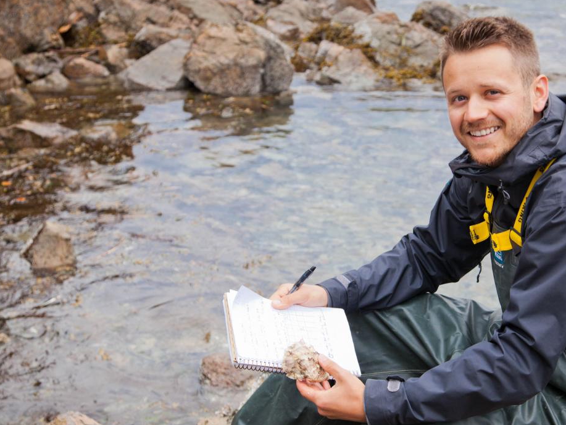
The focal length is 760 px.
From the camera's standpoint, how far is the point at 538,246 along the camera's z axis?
263 centimetres

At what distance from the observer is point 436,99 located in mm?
12908

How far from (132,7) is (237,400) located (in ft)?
41.3

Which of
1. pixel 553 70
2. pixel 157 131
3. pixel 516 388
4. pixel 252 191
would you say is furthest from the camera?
pixel 553 70

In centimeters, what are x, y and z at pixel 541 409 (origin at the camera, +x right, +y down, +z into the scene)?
(97, 74, 278)

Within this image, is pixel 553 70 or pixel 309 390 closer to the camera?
pixel 309 390

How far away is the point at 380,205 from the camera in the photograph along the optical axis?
8.63 meters

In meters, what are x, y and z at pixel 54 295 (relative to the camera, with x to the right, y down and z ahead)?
(-1.99, 0.72, 6.71)

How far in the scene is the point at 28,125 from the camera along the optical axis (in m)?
10.8

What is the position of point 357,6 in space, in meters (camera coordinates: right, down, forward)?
(1.85, -5.14, 18.83)

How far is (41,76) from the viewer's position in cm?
1374

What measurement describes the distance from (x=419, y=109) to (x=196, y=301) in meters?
6.79

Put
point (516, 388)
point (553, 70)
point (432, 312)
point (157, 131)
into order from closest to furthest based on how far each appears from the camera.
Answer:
point (516, 388), point (432, 312), point (157, 131), point (553, 70)

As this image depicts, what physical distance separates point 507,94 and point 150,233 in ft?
18.1

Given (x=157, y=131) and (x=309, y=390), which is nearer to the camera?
(x=309, y=390)

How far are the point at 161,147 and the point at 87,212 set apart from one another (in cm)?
236

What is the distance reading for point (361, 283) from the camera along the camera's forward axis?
3.46 metres

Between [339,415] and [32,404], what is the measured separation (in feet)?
10.4

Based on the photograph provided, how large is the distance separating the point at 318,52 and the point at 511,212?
12503 millimetres

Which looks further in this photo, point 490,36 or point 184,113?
point 184,113

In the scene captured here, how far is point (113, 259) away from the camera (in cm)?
736

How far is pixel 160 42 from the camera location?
577 inches

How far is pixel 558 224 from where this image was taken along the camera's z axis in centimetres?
261
